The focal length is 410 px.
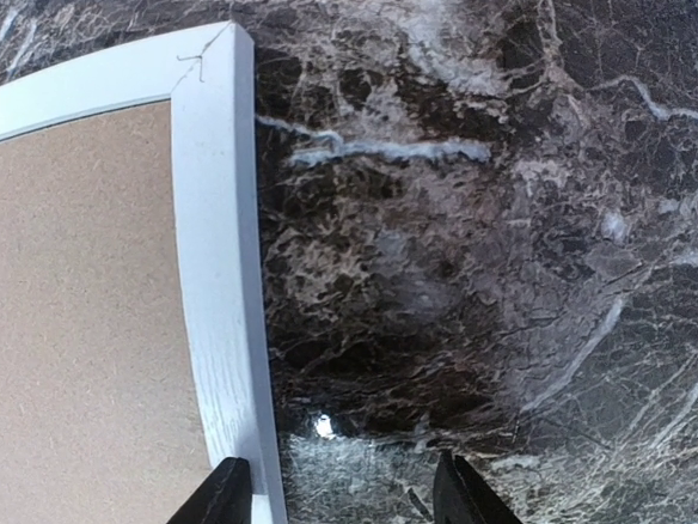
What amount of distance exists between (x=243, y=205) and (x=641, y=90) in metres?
0.107

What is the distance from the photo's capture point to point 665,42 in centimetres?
8.1

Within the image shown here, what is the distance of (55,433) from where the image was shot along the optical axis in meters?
0.106

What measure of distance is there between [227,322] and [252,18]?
0.246 feet

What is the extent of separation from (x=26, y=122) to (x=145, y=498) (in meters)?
0.121

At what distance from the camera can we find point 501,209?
9.3 centimetres

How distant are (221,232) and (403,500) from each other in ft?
0.307

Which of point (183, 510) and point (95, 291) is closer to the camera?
point (183, 510)

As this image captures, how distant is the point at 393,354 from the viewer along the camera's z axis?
4.00 inches

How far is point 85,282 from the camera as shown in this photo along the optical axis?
9.5 cm

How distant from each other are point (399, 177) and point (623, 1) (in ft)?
0.276

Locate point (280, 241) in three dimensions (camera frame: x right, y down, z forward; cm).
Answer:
(-1.7, -0.5, 9.9)

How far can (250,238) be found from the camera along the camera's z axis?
0.300 feet

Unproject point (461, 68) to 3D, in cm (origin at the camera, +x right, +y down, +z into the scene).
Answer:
(2.7, -4.6, 8.8)

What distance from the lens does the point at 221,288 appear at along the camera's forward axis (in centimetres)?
8.7

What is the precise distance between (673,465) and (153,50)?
0.203 m

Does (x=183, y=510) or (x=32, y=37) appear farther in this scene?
(x=32, y=37)

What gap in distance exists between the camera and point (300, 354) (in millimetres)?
103

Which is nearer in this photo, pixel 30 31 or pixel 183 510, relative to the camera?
pixel 183 510

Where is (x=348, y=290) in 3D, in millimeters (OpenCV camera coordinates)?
(0, 7, 99)

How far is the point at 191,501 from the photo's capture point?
0.068 meters
